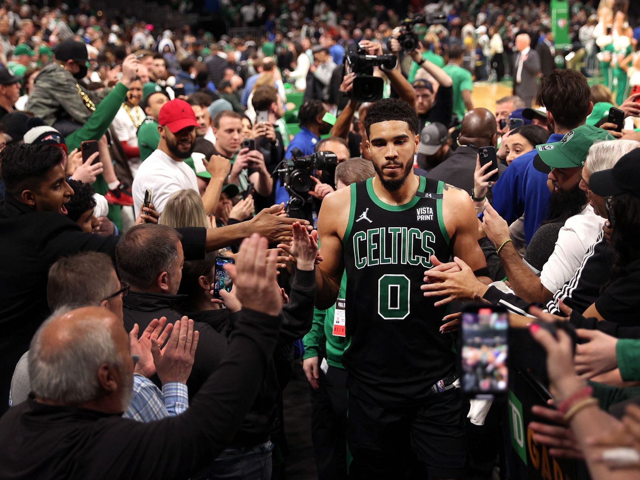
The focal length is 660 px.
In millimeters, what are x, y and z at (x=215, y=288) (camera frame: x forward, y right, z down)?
(3125, -494, 227)

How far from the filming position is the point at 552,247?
331 centimetres

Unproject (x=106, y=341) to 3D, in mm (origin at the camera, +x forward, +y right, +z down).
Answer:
(1895, -609, 289)

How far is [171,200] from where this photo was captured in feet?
11.6

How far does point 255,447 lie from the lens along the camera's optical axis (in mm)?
2858

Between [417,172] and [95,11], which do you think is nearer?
[417,172]

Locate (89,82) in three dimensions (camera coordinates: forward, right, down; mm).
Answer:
(8246, -2863, -1950)

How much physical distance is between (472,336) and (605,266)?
1194 mm

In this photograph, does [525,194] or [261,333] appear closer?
[261,333]

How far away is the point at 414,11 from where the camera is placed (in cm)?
3056

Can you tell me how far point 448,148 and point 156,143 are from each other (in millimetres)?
2519

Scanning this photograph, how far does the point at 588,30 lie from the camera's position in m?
21.1

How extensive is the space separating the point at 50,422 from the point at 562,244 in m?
2.25

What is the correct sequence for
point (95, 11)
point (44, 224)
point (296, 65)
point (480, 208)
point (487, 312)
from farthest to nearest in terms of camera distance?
1. point (95, 11)
2. point (296, 65)
3. point (480, 208)
4. point (44, 224)
5. point (487, 312)

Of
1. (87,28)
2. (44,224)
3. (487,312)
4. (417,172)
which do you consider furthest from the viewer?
(87,28)

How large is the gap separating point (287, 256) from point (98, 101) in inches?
170

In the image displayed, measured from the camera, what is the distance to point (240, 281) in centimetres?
188

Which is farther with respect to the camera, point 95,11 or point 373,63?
point 95,11

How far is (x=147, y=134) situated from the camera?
5.68 meters

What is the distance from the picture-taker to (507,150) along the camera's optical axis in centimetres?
520

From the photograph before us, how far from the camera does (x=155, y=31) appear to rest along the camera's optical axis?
26913mm

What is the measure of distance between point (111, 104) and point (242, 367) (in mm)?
3839

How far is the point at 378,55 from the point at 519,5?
90.0 feet
